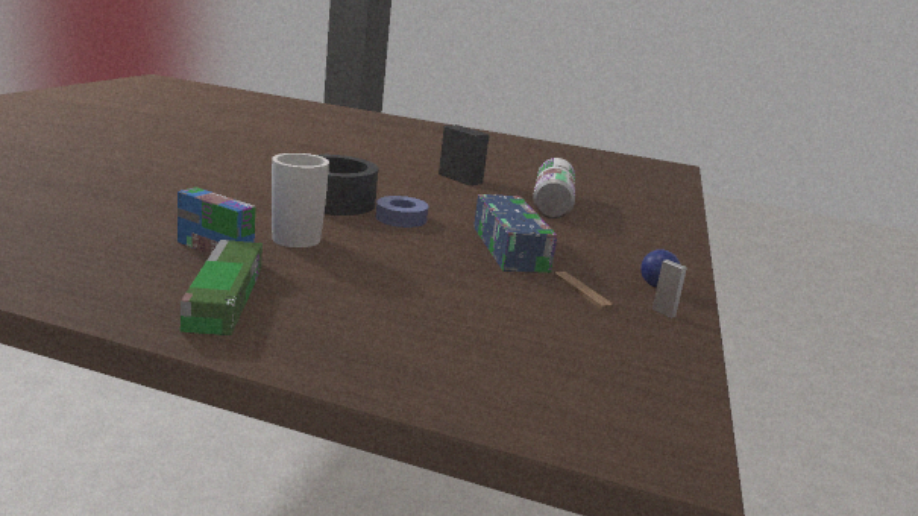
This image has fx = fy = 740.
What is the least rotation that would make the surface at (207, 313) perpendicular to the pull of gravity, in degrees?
90
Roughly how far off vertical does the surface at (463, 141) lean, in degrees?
1
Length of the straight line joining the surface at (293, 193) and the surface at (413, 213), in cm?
17
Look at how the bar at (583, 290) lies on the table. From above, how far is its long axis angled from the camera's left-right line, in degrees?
63
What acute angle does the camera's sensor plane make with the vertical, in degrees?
21
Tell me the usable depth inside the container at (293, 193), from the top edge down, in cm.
8
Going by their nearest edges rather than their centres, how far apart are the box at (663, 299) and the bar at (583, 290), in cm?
4
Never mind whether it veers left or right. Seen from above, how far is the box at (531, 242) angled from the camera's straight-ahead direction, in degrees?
15
